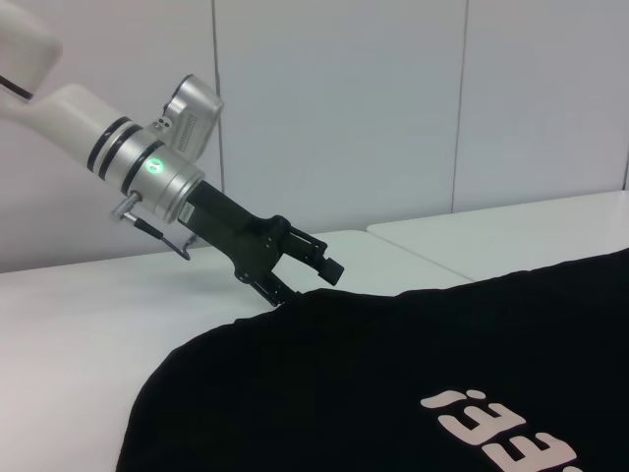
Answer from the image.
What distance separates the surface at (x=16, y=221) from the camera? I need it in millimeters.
739 millimeters from the camera.

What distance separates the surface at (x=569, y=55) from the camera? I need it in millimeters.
1011 millimeters from the camera.

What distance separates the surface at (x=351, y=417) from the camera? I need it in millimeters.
412 millimeters from the camera.

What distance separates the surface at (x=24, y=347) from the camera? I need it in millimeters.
532 millimeters from the camera.

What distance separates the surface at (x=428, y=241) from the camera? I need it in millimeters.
841 millimeters from the camera.

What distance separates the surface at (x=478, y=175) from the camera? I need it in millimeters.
1008 millimeters from the camera.

